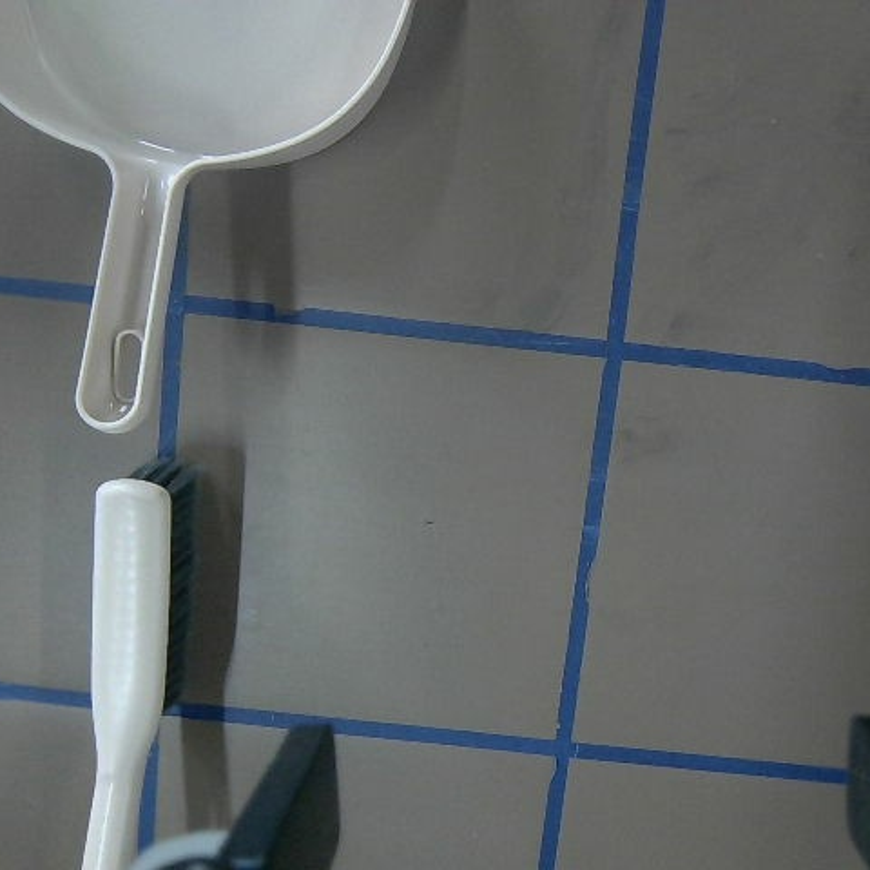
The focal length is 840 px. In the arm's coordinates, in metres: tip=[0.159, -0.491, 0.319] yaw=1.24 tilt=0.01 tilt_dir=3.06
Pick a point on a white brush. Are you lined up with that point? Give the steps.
White brush: pixel (135, 635)
Going straight down, the gripper lands at: (551, 492)
Error right in the picture: about -0.218 m
Error up in the picture: about -0.064 m
Picture right, in the arm's axes = (cos(yaw), sin(yaw)) = (cos(1.24), sin(1.24)) = (0.325, 0.946)
Picture up, in the arm's axes = (-sin(yaw), cos(yaw)) = (-0.946, 0.325)
Move = error right * picture right + error up * picture up = -0.218 * (0.325, 0.946) + (-0.064) * (-0.946, 0.325) = (-0.010, -0.227) m
New position = tip + move = (0.159, -0.491) + (-0.010, -0.227) = (0.149, -0.718) m
Distance to move = sqrt((-0.010)^2 + (-0.227)^2) = 0.227 m
Lined up (within 0.02 m)? 0.227 >= 0.02, so no
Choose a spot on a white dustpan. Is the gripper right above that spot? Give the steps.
White dustpan: pixel (176, 75)
Going straight down, the gripper lands at: (551, 492)
Error right in the picture: about -0.198 m
Error up in the picture: about 0.230 m
Picture right, in the arm's axes = (cos(yaw), sin(yaw)) = (cos(1.24), sin(1.24)) = (0.325, 0.946)
Picture up, in the arm's axes = (-sin(yaw), cos(yaw)) = (-0.946, 0.325)
Move = error right * picture right + error up * picture up = -0.198 * (0.325, 0.946) + 0.230 * (-0.946, 0.325) = (-0.282, -0.113) m
New position = tip + move = (0.159, -0.491) + (-0.282, -0.113) = (-0.123, -0.604) m
Distance to move = sqrt((-0.282)^2 + (-0.113)^2) = 0.304 m
Lined up (within 0.02 m)? 0.304 >= 0.02, so no
